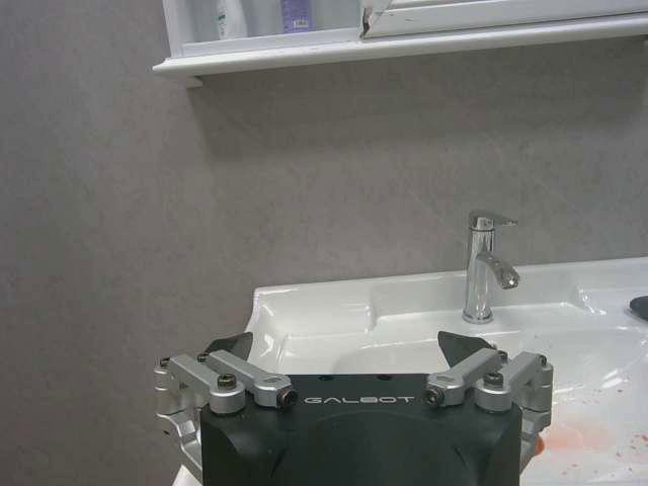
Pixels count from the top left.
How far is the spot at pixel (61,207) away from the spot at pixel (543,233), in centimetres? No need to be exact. 88 cm
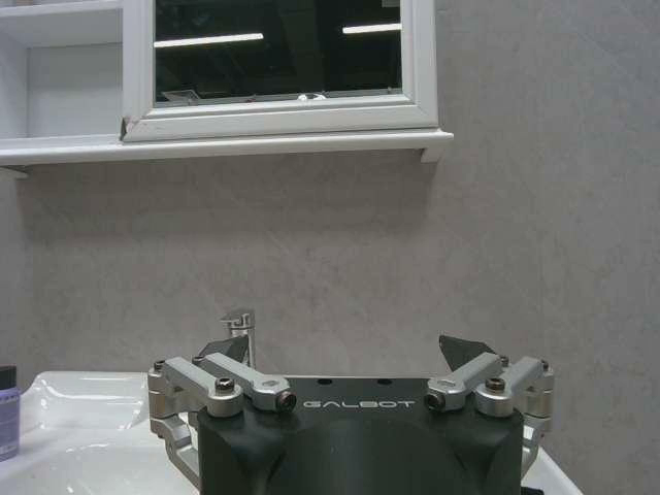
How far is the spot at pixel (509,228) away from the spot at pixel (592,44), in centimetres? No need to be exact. 33 cm
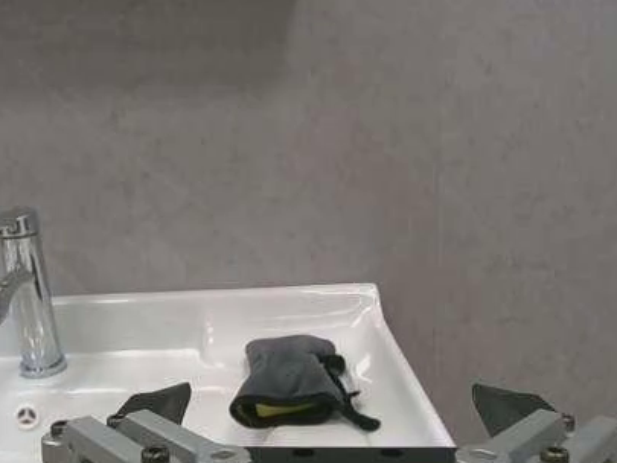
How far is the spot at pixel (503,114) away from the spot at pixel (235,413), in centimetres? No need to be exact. 47 cm
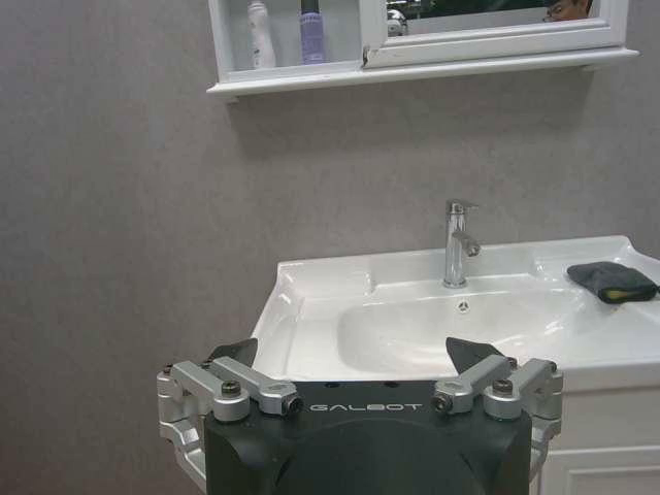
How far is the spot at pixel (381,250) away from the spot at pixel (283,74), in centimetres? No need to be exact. 43 cm
